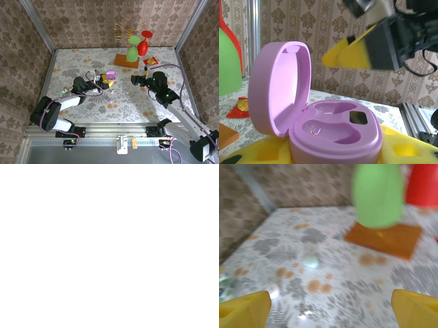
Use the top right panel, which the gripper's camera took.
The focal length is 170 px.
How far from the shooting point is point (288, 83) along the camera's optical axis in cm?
9.2

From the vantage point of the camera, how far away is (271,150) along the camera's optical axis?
0.228 ft

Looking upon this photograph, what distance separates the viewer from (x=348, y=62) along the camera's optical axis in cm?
18.9

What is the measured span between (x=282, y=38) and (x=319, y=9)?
219mm

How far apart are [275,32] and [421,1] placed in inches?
26.21

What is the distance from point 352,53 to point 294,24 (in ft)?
2.013

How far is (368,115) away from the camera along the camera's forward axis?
84 mm

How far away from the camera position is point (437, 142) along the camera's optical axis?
16.02 inches

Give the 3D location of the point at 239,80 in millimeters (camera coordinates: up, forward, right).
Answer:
(2, 296, -157)

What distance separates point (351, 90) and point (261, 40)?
19.34 inches

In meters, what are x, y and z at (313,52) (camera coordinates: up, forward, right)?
(0.136, 0.747, -0.067)

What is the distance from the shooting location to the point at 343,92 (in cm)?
77.7

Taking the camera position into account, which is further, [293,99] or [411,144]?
[293,99]

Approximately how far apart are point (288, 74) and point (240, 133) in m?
0.433

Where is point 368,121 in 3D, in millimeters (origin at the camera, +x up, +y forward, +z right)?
(-18, 78, 19)

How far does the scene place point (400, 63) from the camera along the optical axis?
0.193m

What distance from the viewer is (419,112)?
0.655m

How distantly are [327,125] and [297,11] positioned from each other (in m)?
0.719

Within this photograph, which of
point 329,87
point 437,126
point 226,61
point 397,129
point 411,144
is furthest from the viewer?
point 329,87

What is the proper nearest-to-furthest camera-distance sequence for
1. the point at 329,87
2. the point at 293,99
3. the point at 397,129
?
the point at 293,99 < the point at 397,129 < the point at 329,87

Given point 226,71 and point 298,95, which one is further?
point 226,71

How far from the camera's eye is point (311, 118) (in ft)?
0.256

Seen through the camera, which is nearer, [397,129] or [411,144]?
[411,144]
